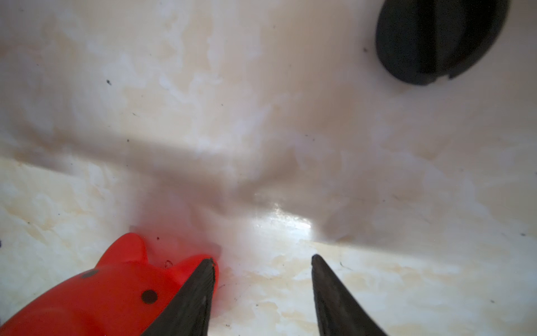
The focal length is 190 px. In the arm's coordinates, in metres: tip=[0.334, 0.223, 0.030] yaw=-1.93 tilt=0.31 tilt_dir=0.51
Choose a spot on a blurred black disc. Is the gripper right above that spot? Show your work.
Blurred black disc: at (436, 38)
Going straight down, the gripper lands at: (270, 242)
Error right in the image ≈ 0.060 m
Error up in the image ≈ 0.096 m
Image right, in the arm's axes = (cos(yaw), sin(yaw)) = (cos(-1.93), sin(-1.93)) = (-0.352, -0.936)
Image up, in the arm's axes = (-sin(yaw), cos(yaw)) = (0.936, -0.352)
Move = error right × image right + error up × image up = 0.060 × (-0.352, -0.936) + 0.096 × (0.936, -0.352) = (0.069, -0.090) m
New position = tip + move = (0.334, 0.223) + (0.069, -0.090) = (0.403, 0.133) m
Distance to move = √(0.069² + (-0.090)²) = 0.113 m
Lined up (within 0.02 m)? 0.113 ≥ 0.02, so no
